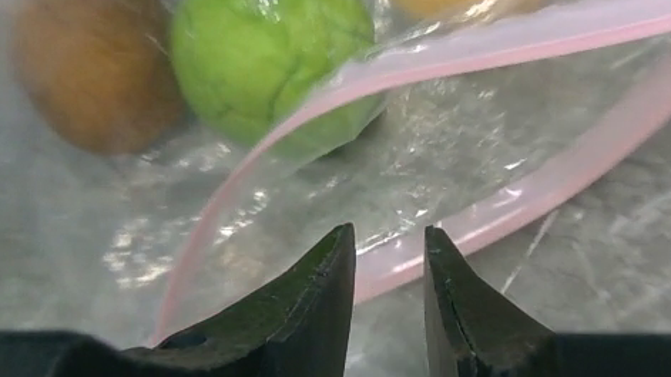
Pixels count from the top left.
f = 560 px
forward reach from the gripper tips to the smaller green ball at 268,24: 5.8 cm.
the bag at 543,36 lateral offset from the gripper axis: Right 3.7 cm.
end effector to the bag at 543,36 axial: 2.6 cm.
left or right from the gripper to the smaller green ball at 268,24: Left.
